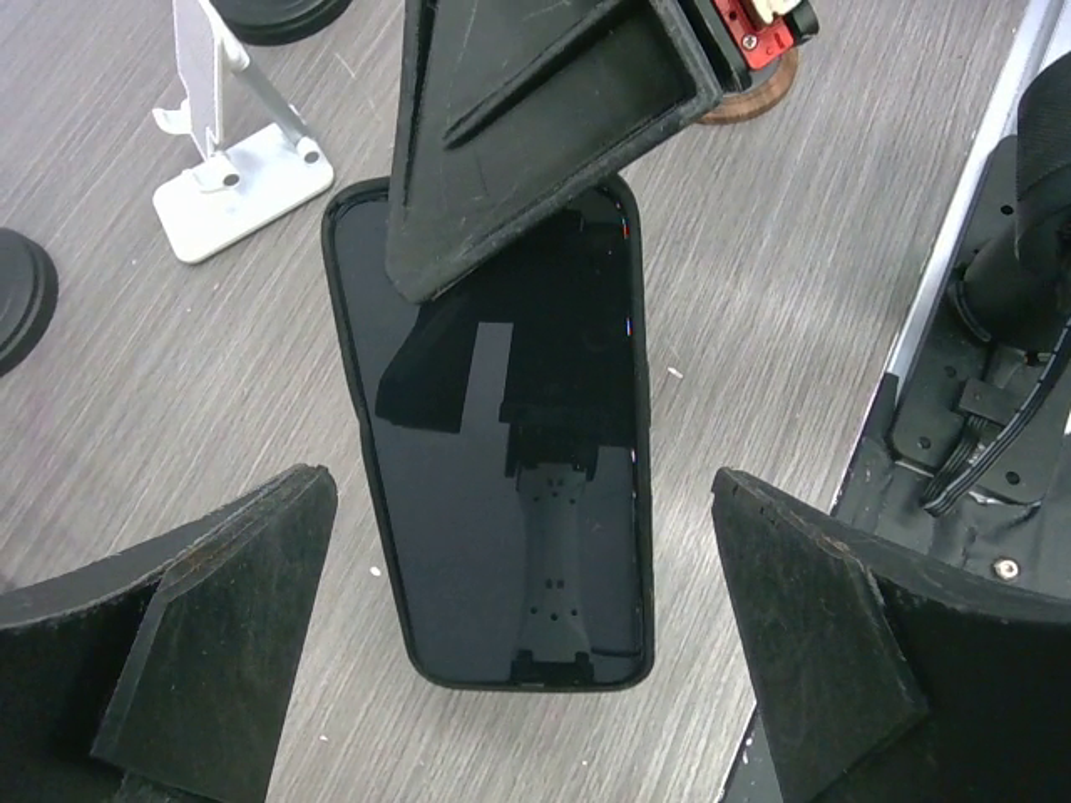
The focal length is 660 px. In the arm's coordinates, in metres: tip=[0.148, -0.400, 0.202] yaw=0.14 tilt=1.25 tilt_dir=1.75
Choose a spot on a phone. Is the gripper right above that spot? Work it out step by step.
Phone: at (499, 392)
Going straight down, the gripper lands at: (536, 509)
Error right in the image ≈ -0.006 m
Error up in the image ≈ 0.026 m
Image right, in the arm's axes = (cos(yaw), sin(yaw)) = (cos(0.14), sin(0.14)) = (0.990, 0.140)
Image up, in the arm's axes = (-sin(yaw), cos(yaw)) = (-0.140, 0.990)
Move = error right · image right + error up · image up = -0.006 · (0.990, 0.140) + 0.026 · (-0.140, 0.990) = (-0.010, 0.025) m
Target = tip + move = (0.148, -0.400) + (-0.010, 0.025) = (0.138, -0.375) m
Distance to move = √((-0.010)² + 0.025²) = 0.027 m
Lined up (within 0.02 m)? 0.027 ≥ 0.02, so no
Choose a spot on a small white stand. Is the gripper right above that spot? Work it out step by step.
Small white stand: at (218, 213)
Going straight down, the gripper lands at: (536, 509)
Error right in the image ≈ -0.216 m
Error up in the image ≈ 0.223 m
Image right, in the arm's axes = (cos(yaw), sin(yaw)) = (cos(0.14), sin(0.14)) = (0.990, 0.140)
Image up, in the arm's axes = (-sin(yaw), cos(yaw)) = (-0.140, 0.990)
Move = error right · image right + error up · image up = -0.216 · (0.990, 0.140) + 0.223 · (-0.140, 0.990) = (-0.245, 0.191) m
Target = tip + move = (0.148, -0.400) + (-0.245, 0.191) = (-0.097, -0.209) m
Distance to move = √((-0.245)² + 0.191²) = 0.311 m
Lined up (within 0.02 m)? 0.311 ≥ 0.02, so no
